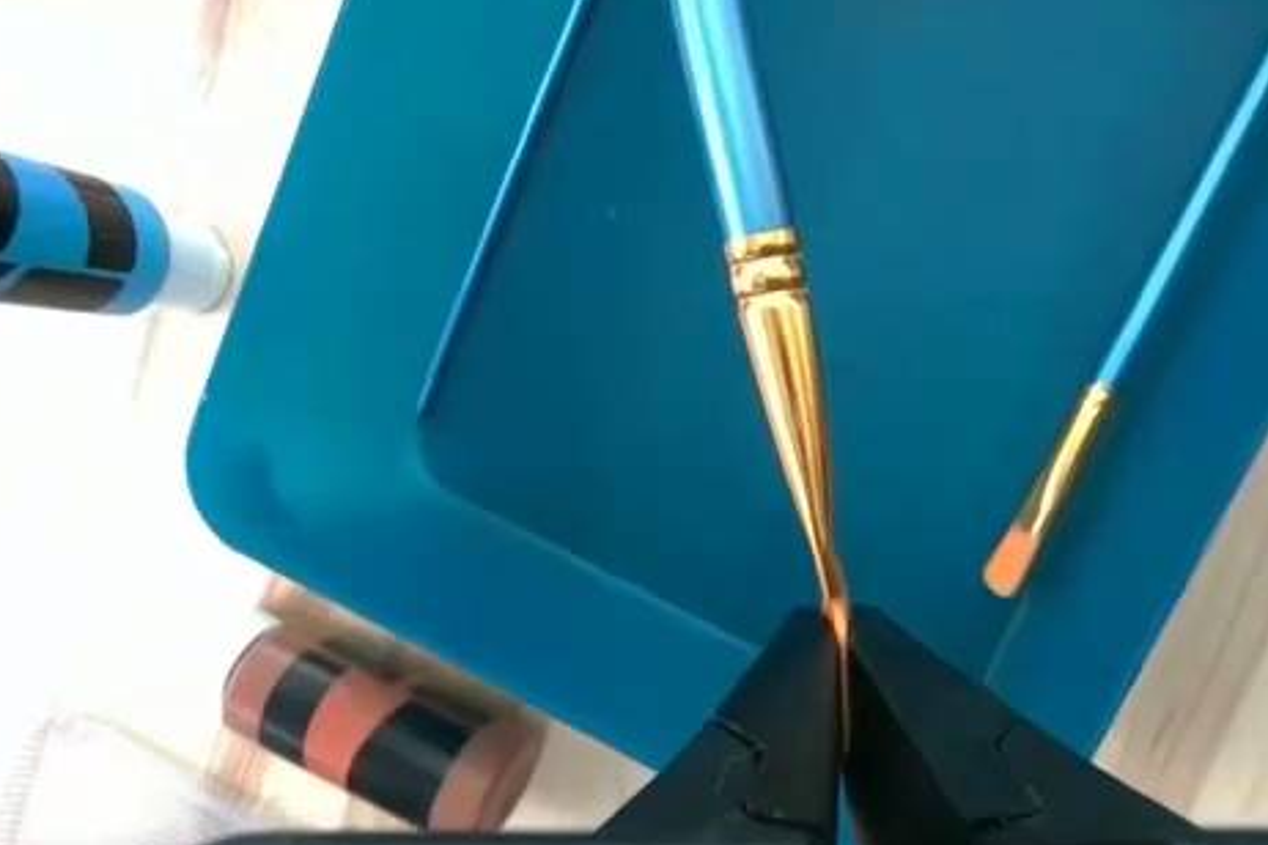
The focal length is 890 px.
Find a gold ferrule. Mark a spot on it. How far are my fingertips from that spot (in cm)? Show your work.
Where the fingertips would meet: at (836, 642), depth ≈ 11.0 cm
Gold ferrule: at (1036, 517), depth ≈ 21.1 cm
Ahead = object depth − fingertip depth = 21.1 − 11.0 = 10.1 cm
Right of the fingertips ≈ 5.7 cm
Down from the fingertips ≈ -1.2 cm
Straight-line distance = √(ahead² + right² + down²) = √(10.1² + 5.7² + (-1.2)²) = 11.7 cm
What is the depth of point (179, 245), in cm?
22.8
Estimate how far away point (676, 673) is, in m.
0.216
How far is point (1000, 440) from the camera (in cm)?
21.7
